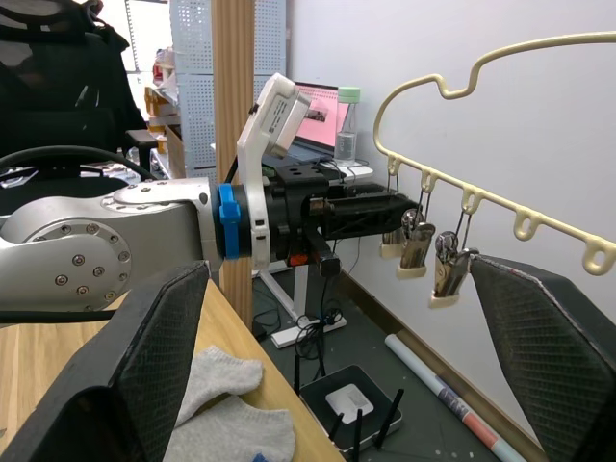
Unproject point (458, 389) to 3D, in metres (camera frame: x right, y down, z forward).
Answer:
(0.471, 0.500, 1.179)

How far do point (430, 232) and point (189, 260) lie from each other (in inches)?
6.19

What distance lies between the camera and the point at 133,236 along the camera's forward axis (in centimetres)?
21.2

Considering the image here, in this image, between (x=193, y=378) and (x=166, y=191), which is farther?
(x=193, y=378)

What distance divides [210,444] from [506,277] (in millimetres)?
328

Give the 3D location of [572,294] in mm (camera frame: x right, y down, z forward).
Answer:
(51, 12, 73)

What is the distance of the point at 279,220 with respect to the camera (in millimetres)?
239

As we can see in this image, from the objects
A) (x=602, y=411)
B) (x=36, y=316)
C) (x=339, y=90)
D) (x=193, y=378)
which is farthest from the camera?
(x=339, y=90)

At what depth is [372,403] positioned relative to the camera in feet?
3.599

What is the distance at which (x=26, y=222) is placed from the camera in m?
0.192

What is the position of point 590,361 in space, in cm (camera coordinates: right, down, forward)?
(4.7, 2.2, 6.2)

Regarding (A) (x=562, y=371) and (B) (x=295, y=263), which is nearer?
(A) (x=562, y=371)

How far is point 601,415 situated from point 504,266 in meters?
0.036

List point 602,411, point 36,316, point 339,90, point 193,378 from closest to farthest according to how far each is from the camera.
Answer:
point 602,411 → point 36,316 → point 193,378 → point 339,90

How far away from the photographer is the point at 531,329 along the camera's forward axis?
78 mm

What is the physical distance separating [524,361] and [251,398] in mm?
347

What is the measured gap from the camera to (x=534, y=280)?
0.078m

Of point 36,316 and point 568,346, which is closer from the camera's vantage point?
point 568,346

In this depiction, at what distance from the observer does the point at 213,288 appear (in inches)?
22.29

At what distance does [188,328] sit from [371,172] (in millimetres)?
1133

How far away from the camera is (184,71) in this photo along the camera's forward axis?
1450 mm

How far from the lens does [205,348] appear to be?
437 mm

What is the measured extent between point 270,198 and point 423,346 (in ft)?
3.907
